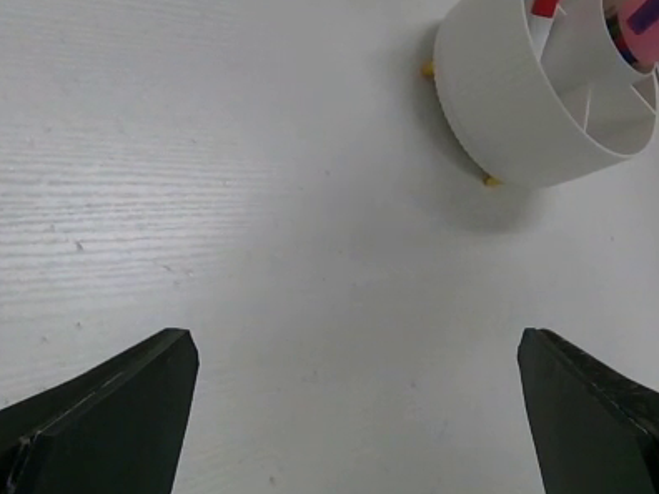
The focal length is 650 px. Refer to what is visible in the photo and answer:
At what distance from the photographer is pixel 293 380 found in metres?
0.330

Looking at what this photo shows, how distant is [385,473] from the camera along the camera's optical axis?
34.7 centimetres

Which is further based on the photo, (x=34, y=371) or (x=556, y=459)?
(x=34, y=371)

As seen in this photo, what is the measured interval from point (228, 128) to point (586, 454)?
281 millimetres

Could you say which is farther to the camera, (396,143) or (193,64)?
(396,143)

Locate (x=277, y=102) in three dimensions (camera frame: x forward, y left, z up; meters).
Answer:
(0.369, 0.029, 0.080)

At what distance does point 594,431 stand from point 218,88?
0.967 ft

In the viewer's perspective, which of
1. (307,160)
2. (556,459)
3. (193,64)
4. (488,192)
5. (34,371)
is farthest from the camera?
(488,192)

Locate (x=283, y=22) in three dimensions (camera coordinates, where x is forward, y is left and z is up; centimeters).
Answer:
(38.7, 2.6, 13.1)

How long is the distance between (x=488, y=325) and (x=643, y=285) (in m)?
0.217

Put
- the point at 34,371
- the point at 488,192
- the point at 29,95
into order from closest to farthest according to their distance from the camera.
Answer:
1. the point at 34,371
2. the point at 29,95
3. the point at 488,192

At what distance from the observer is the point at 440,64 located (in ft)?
1.382

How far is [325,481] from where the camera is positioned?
0.325 meters

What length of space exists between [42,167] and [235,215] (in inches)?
3.57

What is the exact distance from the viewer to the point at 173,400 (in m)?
0.136

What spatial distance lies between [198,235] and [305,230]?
2.45 inches

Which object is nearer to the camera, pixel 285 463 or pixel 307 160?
pixel 285 463

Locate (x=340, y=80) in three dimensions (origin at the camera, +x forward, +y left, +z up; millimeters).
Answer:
(402, -7, 101)

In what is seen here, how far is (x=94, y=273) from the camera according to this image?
0.945ft

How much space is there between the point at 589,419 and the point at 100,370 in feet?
0.273

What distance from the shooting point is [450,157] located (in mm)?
443

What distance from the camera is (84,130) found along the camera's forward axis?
11.88 inches

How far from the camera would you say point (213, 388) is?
1.000 ft
